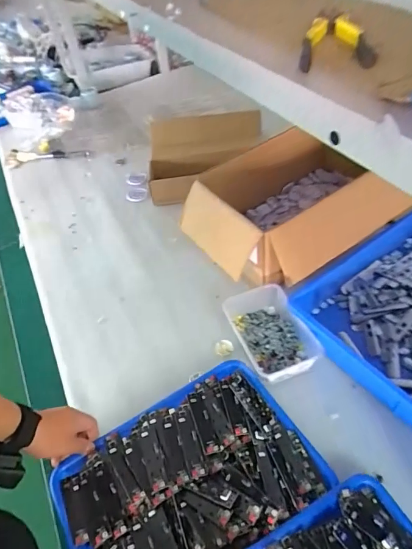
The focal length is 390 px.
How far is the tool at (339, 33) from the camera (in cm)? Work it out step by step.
Edges: (299, 56), (378, 56)
True span across the line of sight ≈ 9.8 cm
Span in pixels = 378 − 299 = 79 px
Depth = focal length × true span / span in pixels = 390 × 9.8 / 79 = 48.4 cm
